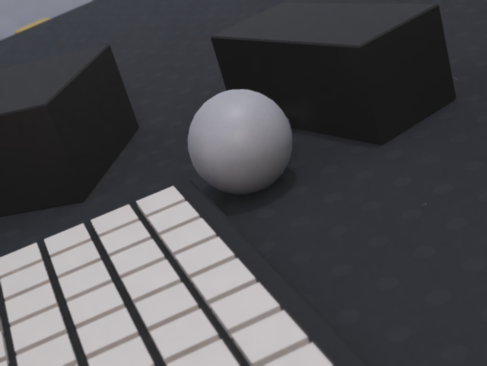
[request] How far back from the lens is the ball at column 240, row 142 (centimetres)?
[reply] 32.0
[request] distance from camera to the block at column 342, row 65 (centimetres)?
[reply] 34.7
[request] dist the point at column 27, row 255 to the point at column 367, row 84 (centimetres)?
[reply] 15.0
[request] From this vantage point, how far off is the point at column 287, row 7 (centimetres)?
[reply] 42.8
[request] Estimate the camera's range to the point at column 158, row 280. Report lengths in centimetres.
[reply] 26.5
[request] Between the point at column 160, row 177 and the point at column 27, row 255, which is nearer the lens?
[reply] point at column 27, row 255
